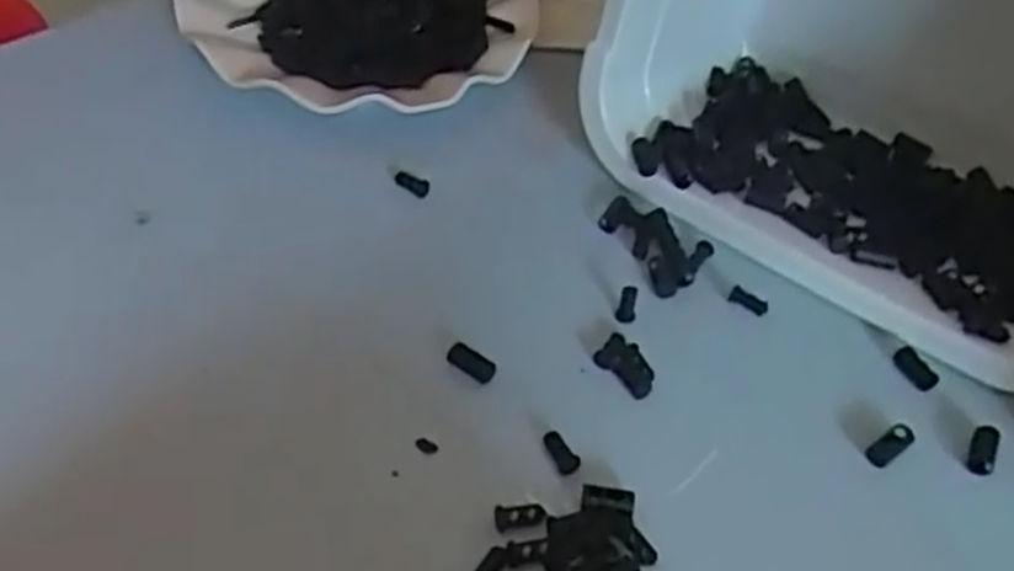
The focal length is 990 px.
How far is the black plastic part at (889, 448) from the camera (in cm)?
35.7
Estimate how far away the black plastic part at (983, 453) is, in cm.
36.1
